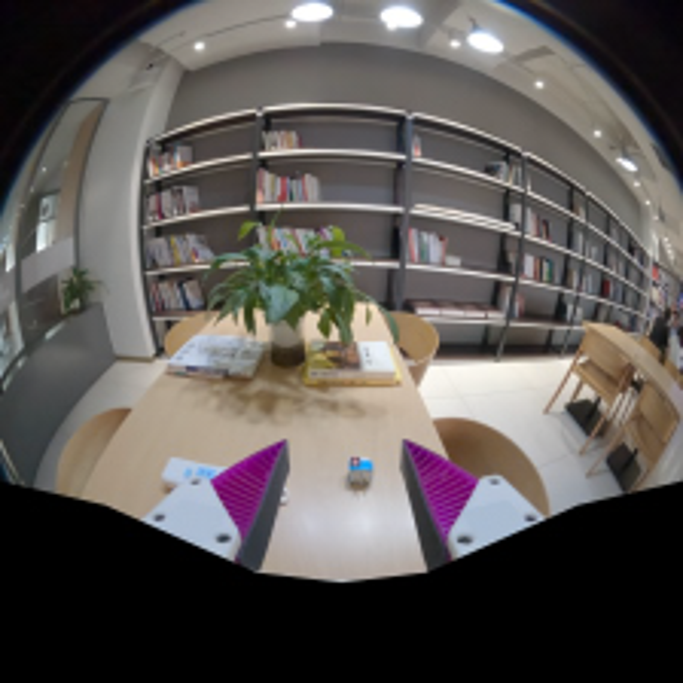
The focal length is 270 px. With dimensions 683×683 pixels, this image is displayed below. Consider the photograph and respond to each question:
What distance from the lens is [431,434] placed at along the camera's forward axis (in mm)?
478

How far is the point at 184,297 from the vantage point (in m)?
2.01

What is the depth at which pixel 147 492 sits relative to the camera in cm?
29.1

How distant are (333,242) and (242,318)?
1.867 ft

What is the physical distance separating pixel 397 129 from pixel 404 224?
2.879ft

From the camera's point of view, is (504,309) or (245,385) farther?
(504,309)

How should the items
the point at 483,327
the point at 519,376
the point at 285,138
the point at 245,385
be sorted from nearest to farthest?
the point at 245,385 < the point at 285,138 < the point at 519,376 < the point at 483,327

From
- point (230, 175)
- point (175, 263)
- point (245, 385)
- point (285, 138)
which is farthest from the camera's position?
point (175, 263)

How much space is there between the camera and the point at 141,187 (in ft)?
4.65

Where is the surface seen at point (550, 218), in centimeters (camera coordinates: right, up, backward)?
(216.1, 127.3, -186.8)

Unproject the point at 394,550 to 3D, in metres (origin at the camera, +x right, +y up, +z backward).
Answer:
(0.070, -0.279, -0.265)

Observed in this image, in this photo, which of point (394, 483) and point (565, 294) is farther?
point (565, 294)

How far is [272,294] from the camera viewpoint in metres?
0.50

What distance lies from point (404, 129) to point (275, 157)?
0.99 m

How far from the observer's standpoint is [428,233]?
191.6 centimetres

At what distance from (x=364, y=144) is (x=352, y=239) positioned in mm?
825

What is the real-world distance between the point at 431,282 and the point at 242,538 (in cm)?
239.5

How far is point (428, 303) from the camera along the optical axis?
2183 millimetres

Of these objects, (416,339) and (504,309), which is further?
(504,309)

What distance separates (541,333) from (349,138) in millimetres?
2870

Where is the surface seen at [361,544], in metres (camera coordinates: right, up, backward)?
(0.026, -0.272, -0.277)

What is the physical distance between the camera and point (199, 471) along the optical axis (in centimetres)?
33.3

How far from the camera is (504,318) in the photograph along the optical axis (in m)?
2.08
